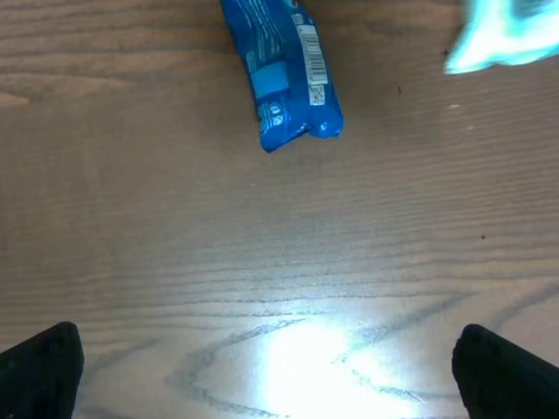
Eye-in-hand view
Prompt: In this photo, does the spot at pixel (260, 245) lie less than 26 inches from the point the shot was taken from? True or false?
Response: True.

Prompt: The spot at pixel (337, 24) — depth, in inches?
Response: 10.4

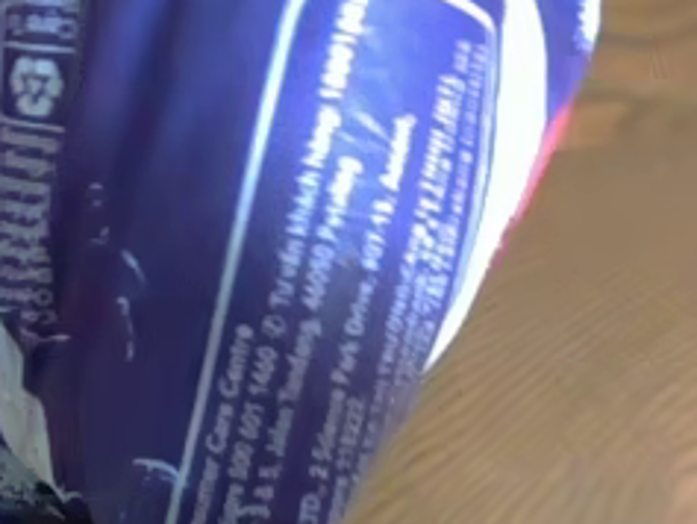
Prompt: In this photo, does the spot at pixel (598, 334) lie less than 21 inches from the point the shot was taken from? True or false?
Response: True.

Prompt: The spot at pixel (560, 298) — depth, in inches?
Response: 15.8

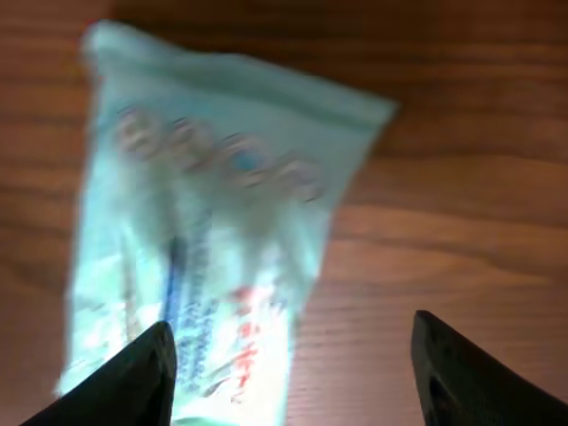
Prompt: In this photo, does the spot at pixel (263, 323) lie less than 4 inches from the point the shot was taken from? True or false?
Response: False.

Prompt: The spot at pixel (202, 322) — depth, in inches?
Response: 5.8

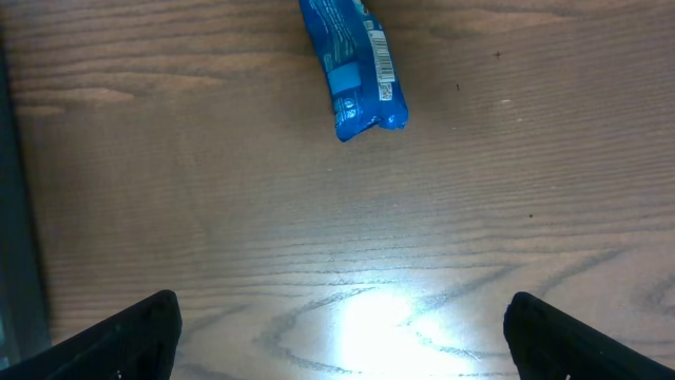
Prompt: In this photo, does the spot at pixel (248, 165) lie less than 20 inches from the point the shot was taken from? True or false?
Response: True.

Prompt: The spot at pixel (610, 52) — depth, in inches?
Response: 10.1

